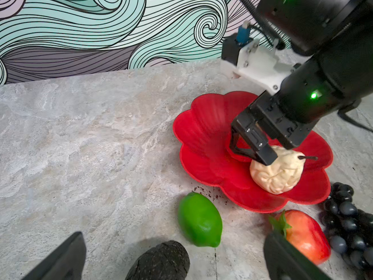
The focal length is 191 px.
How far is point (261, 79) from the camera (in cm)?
23.7
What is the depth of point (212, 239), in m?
0.226
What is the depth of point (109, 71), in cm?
60.0
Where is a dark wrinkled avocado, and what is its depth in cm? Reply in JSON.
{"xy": [156, 268], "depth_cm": 18.8}
